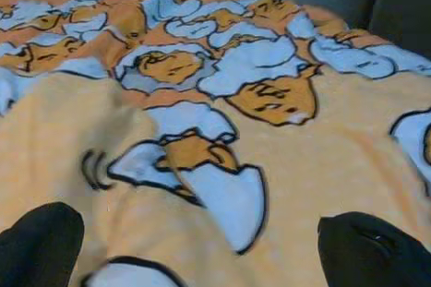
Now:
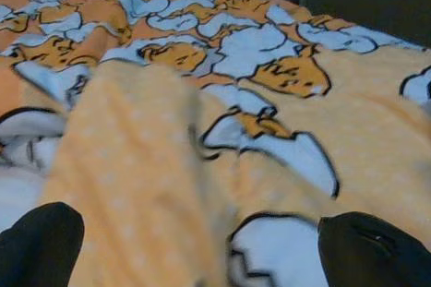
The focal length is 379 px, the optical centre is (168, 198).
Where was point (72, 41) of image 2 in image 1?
[83, 43]
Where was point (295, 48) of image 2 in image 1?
[298, 67]
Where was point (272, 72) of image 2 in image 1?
[257, 93]
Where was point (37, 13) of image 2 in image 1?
[70, 12]
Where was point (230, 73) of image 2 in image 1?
[210, 90]
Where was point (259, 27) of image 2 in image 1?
[275, 39]
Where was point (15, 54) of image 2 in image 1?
[23, 53]
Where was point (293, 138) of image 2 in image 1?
[237, 172]
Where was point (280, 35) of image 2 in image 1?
[289, 50]
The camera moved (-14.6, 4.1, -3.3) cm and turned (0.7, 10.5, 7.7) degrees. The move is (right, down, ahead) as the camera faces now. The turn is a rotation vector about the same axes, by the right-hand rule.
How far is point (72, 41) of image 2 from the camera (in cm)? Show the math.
Match in image 1: (83, 43)
Lens distortion: small
Corrected for the turn = (83, 43) rotated by (-0.7, -10.5, -7.7) degrees = (-15, 57)
Shift in x = -15 - 72 = -87 px
Pixels from centre = -15 - 168 = -183 px
Depth = (focal length * move right - pixels from centre * move ahead) / shift = (379 * (-14.6) - (-183) * (-3.3)) / (-87) = (-5533.4 - 603.9) / (-87) = -6137.3 / (-87) = 70.5 cm
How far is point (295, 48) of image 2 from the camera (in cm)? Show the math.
Match in image 1: (298, 67)
Lens distortion: small
Corrected for the turn = (298, 67) rotated by (-0.7, -10.5, -7.7) degrees = (207, 66)
Shift in x = 207 - 295 = -88 px
Pixels from centre = 207 - 168 = 39 px
Depth = (focal length * move right - pixels from centre * move ahead) / shift = (379 * (-14.6) - 39 * (-3.3)) / (-88) = (-5533.4 - (-128.7)) / (-88) = -5404.7 / (-88) = 61.4 cm
